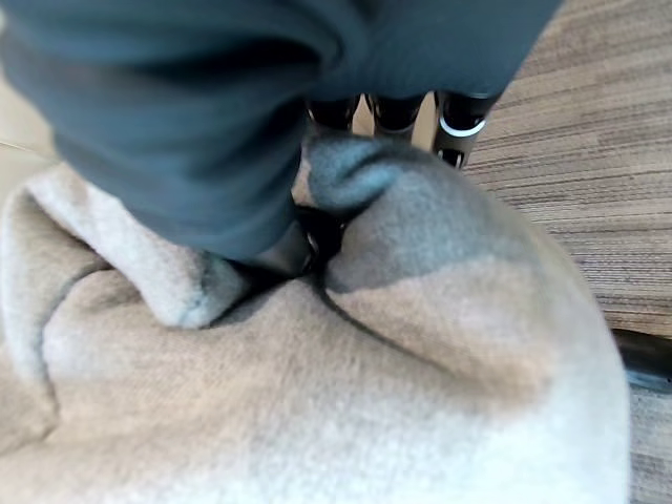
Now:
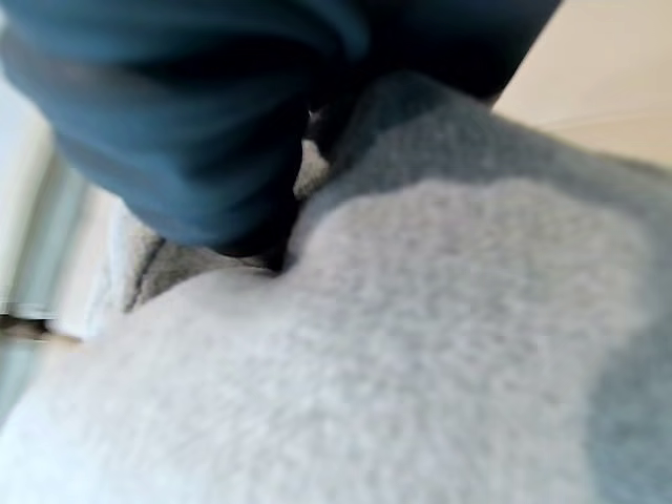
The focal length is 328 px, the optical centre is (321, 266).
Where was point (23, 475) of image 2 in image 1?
out of view
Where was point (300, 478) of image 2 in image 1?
out of view
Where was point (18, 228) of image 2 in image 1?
out of view
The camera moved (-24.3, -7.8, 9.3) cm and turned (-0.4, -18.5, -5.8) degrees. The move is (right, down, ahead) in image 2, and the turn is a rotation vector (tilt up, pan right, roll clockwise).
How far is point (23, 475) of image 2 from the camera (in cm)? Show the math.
In image 1: out of view, so can't triangulate
Estimated depth: about 6.2 cm
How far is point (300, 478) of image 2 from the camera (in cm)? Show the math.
In image 1: out of view, so can't triangulate
Estimated depth: about 4.9 cm
